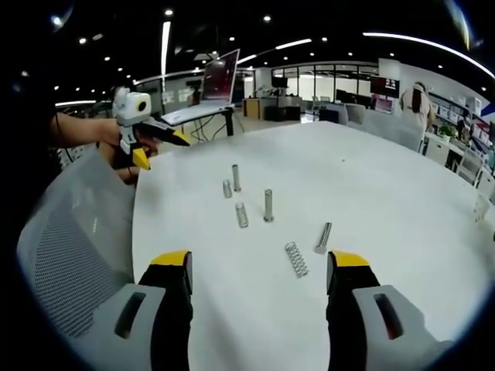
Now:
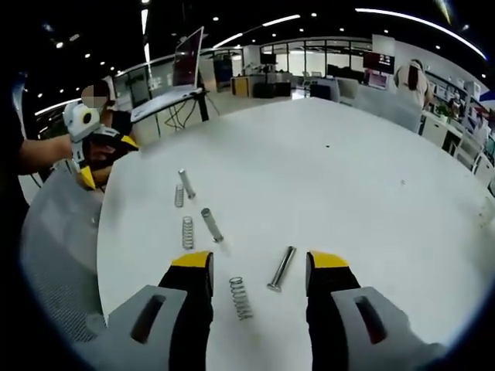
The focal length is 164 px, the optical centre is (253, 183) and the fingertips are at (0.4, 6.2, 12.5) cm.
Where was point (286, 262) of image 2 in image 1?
[327, 232]
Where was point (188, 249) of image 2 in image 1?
[243, 227]
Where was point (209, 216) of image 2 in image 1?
[270, 196]
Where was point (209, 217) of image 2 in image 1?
[270, 197]
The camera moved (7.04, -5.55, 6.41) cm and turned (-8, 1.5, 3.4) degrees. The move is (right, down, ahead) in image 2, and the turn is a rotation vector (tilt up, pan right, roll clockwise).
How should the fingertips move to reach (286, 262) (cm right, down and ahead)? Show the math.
Match in image 1: (327, 232)
Lens distortion: small
Corrected for the turn = (327, 232) rotated by (8, -1.5, -3.4) degrees = (322, 203)
Disparity in y = 203 − 262 = -59 px
Pixels from centre = 203 − 183 = 20 px
Depth = (focal length × move down − pixels from centre × move ahead) / disparity = (164 × (-5.55) − 20 × 6.41) / (-59) = (-910.2 − 128.2) / (-59) = -1038.4 / (-59) = 17.6 cm
Right of the camera ≈ 3.9 cm
Down from the camera ≈ 9.3 cm
Offset = (right, down, depth) − fingertips = (3.9, 9.3, 17.6) − (0.4, 6.2, 12.5) = (3.5, 3.1, 5.1) cm
Would closing now pinch that exact spot? no
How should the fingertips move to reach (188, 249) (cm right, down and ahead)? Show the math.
Match in image 1: (243, 227)
Lens distortion: too large to triangulate
Depth by eye ≈ 20.2 cm
Right of the camera ≈ -9.1 cm
Down from the camera ≈ 9.2 cm
Offset = (right, down, depth) − fingertips = (-9.1, 9.2, 20.2) − (0.4, 6.2, 12.5) = (-9.5, 3.0, 7.7) cm
Would closing now pinch that exact spot? no
